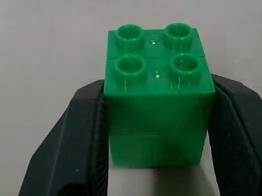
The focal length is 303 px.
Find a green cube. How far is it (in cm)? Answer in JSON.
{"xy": [158, 98], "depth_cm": 8.5}
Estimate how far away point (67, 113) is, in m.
0.073
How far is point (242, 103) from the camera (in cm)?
7.3
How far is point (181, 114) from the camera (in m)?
0.090
